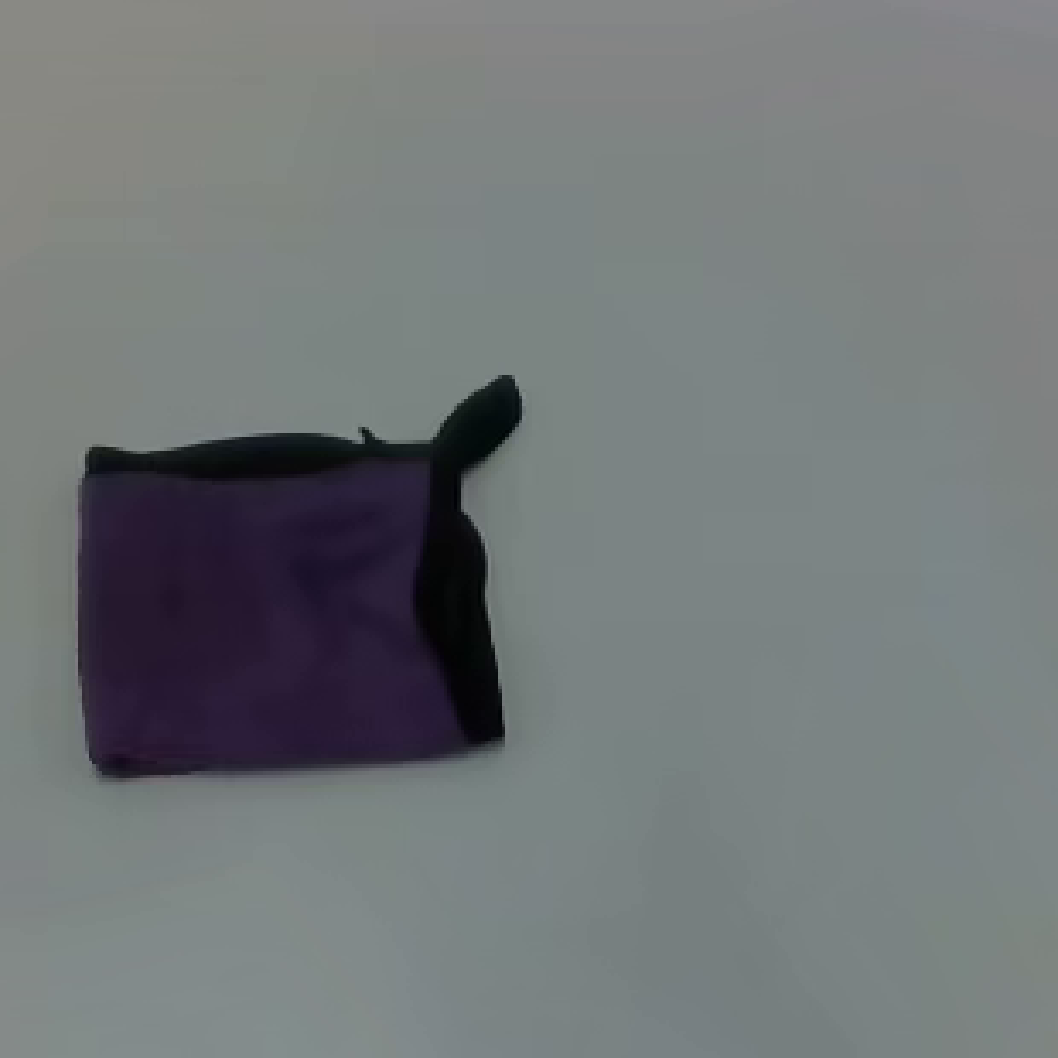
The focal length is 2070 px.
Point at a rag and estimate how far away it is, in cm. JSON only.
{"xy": [284, 612], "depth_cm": 57.5}
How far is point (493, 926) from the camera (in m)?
0.53
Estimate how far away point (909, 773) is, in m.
0.55
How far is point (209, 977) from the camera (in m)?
0.52
